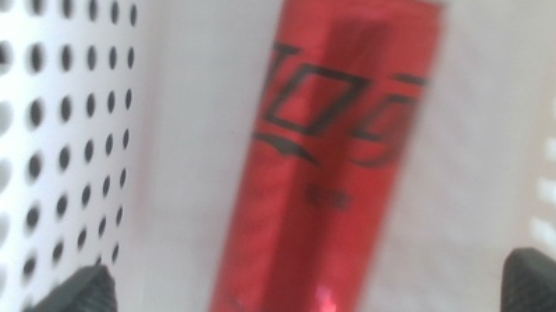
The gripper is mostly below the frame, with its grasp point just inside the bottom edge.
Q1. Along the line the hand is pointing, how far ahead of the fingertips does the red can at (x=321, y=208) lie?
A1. 3.6 in in the pointing direction.

